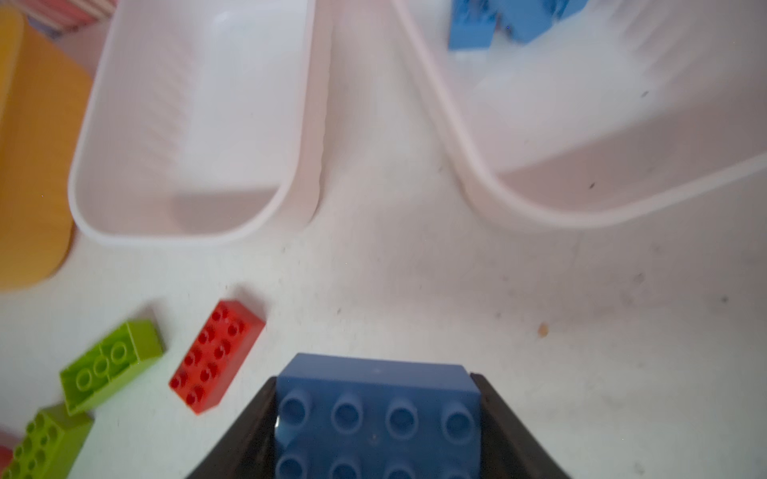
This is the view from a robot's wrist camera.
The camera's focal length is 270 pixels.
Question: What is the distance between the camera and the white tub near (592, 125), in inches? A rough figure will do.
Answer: 7

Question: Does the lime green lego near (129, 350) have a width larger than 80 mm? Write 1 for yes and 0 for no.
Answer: 0

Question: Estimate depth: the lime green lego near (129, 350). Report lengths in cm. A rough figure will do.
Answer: 20

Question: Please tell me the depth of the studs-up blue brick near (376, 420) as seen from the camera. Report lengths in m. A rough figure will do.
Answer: 0.08

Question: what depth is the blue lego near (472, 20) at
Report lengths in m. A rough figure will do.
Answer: 0.19

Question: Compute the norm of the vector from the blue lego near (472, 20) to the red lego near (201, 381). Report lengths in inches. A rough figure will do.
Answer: 12

